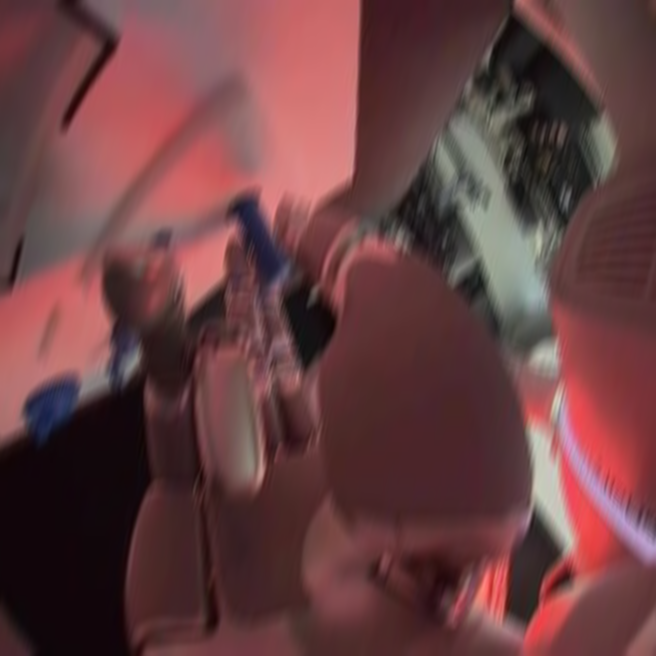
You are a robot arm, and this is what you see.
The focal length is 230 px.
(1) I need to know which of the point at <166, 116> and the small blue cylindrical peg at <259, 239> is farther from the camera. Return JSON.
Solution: {"result": "small blue cylindrical peg at <259, 239>"}
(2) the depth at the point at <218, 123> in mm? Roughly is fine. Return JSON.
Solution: {"result_mm": 69}
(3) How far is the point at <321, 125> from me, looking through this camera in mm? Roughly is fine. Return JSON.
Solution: {"result_mm": 111}
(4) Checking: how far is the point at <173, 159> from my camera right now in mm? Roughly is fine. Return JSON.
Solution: {"result_mm": 66}
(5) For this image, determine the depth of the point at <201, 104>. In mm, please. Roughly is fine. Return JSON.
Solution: {"result_mm": 57}
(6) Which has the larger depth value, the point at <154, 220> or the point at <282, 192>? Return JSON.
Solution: {"result": "point at <282, 192>"}
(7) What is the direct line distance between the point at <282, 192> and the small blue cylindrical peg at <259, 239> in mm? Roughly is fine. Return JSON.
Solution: {"result_mm": 53}
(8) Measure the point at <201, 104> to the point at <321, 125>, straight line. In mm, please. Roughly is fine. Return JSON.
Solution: {"result_mm": 74}
